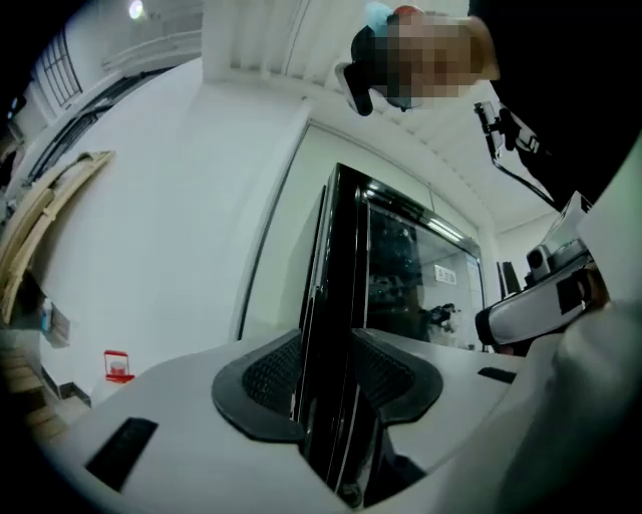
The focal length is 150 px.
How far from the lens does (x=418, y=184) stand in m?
1.65

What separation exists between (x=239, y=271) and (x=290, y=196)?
0.59 metres

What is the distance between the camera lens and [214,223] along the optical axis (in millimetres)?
597

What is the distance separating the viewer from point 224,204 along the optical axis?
2.067ft

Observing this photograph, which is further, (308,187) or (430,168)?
(430,168)

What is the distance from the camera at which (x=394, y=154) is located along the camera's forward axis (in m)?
1.52

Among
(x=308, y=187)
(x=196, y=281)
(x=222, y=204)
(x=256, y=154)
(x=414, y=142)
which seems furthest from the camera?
(x=414, y=142)

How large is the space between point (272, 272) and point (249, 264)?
14.5 cm

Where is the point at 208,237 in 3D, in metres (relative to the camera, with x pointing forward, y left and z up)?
(0.575, 0.510, 0.084)

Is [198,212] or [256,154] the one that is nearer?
[198,212]

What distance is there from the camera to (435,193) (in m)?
1.79

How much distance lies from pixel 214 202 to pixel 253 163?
0.32 meters

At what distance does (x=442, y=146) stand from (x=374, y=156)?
1109 mm

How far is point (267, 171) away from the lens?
28.96 inches

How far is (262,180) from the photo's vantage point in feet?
2.34

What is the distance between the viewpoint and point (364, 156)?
53.09 inches

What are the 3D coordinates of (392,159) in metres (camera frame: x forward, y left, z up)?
(1.547, -0.840, 1.175)

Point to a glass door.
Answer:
(410, 267)
